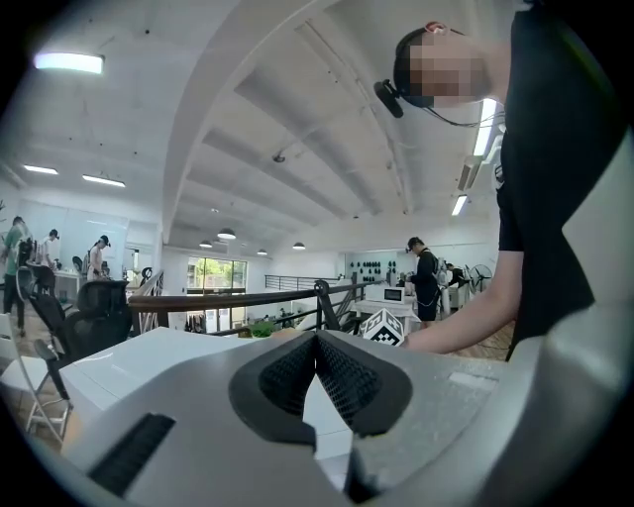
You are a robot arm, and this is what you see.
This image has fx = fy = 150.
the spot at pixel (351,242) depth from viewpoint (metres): 5.63
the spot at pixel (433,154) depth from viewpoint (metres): 2.15
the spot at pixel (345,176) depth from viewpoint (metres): 3.32
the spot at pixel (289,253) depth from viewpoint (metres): 6.54
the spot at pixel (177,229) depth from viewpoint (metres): 4.99
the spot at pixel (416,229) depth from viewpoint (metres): 4.57
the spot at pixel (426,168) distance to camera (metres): 2.59
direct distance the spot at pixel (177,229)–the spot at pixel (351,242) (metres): 7.29
